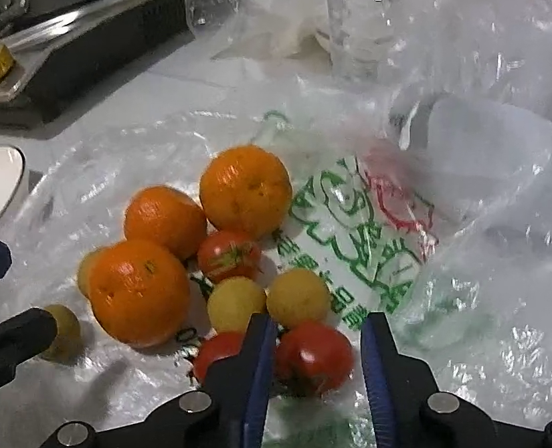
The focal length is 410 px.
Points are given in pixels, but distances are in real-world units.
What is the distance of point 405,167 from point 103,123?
28.6 cm

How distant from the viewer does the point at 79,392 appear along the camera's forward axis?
156 millimetres

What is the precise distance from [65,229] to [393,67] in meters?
0.189

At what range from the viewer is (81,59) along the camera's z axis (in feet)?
1.206

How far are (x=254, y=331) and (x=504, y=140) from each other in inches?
4.69

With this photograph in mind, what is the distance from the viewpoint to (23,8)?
0.400 meters

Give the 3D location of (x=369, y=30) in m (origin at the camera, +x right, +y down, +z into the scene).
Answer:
(0.054, -0.117, 0.224)

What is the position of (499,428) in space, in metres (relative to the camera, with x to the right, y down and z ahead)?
(0.044, 0.042, 0.067)

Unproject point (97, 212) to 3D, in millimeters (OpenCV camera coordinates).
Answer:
(-99, -6, 212)

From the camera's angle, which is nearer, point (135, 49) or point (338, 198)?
point (338, 198)

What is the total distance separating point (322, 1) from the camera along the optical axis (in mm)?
296

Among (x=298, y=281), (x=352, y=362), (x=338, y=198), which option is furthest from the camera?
(x=338, y=198)

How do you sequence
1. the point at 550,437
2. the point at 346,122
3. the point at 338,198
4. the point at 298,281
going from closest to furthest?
the point at 550,437
the point at 298,281
the point at 346,122
the point at 338,198

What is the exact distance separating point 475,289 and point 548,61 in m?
0.099

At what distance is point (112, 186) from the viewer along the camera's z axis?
0.216m

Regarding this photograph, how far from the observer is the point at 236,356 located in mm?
99

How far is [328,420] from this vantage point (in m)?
0.131

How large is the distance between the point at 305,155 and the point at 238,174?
0.147 ft

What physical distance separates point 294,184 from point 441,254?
9.7cm

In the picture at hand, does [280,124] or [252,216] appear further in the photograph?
[280,124]

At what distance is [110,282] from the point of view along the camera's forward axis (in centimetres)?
15.1

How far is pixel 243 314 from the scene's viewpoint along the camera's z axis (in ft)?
0.508

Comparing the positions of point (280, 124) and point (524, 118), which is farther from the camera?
point (280, 124)
